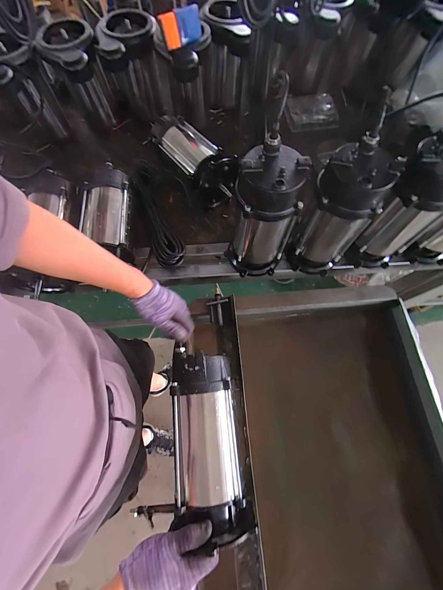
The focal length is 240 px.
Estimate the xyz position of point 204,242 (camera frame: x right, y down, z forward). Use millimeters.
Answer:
(-49, -149, 686)

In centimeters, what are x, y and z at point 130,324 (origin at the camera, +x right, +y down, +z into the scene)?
(-47.4, 15.5, 126.2)

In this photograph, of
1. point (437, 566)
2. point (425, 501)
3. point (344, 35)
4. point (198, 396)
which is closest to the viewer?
point (198, 396)

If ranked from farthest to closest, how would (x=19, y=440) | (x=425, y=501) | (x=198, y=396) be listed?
1. (x=425, y=501)
2. (x=198, y=396)
3. (x=19, y=440)

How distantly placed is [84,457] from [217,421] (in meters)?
0.199

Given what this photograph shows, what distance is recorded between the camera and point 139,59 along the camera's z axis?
0.724 m

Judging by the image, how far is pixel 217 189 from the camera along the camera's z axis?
649 millimetres

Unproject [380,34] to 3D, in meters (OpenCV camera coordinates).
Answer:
(0.499, -0.819, 0.763)

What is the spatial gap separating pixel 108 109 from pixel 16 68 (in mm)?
261

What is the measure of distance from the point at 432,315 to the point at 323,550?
1453mm

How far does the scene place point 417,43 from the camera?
2.555 ft

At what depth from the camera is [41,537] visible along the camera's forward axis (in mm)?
228

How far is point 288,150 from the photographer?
430 millimetres

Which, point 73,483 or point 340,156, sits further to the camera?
point 340,156

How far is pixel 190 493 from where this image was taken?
38.3cm

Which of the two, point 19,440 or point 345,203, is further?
point 345,203

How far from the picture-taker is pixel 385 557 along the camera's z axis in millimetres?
542

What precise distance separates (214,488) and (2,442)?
31.3 cm

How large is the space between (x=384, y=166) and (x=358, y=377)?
44.9 centimetres

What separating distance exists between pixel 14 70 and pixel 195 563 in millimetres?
1131

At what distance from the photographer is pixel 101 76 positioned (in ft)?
2.587

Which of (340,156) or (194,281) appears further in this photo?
(194,281)

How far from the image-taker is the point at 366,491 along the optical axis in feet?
2.019
